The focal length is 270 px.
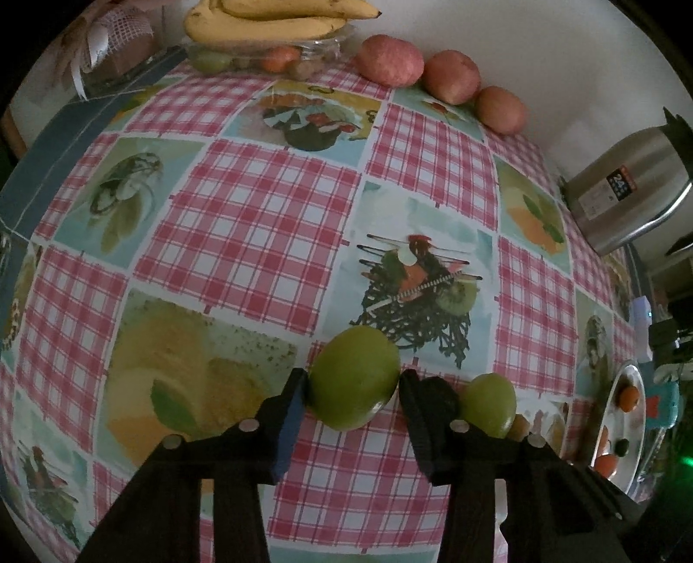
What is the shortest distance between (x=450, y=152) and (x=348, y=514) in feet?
0.990

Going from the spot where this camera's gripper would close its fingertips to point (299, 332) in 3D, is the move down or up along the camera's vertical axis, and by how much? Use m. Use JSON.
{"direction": "up", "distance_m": 0.020}

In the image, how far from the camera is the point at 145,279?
0.421 feet

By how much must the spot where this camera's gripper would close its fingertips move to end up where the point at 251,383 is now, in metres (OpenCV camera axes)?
(-0.053, 0.007, 0.000)

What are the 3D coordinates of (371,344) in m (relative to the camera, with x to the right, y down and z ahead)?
(0.009, 0.017, 0.118)

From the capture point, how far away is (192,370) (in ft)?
0.407

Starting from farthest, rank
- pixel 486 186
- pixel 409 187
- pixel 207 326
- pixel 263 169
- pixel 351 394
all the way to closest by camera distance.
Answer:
1. pixel 486 186
2. pixel 409 187
3. pixel 263 169
4. pixel 207 326
5. pixel 351 394

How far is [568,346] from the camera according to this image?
0.633 ft

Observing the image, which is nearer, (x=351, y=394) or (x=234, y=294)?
(x=351, y=394)

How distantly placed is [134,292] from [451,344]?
0.676 ft

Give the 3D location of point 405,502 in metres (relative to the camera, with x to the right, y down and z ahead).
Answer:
(0.033, 0.122, 0.129)

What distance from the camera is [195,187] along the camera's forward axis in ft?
0.494

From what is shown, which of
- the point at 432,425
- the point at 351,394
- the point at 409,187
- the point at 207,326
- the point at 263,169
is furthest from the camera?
the point at 409,187

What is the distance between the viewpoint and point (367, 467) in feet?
0.434

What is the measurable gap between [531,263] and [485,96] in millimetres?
225

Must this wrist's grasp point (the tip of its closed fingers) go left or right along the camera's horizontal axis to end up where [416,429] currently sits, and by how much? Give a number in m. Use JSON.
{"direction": "right", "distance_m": 0.025}

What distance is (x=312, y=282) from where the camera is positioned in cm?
15.3

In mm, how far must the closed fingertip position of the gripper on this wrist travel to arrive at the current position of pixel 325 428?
36

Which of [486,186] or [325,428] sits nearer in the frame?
[325,428]

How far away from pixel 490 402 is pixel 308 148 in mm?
211

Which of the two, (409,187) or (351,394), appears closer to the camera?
(351,394)

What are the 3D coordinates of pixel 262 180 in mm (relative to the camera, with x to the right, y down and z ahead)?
(-61, -86, 163)

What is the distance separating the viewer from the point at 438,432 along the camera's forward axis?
7.6 centimetres

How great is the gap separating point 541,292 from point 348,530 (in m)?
0.242

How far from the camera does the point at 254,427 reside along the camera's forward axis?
7.6 centimetres

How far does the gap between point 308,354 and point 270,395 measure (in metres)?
0.031

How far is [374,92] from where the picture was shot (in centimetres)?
22.3
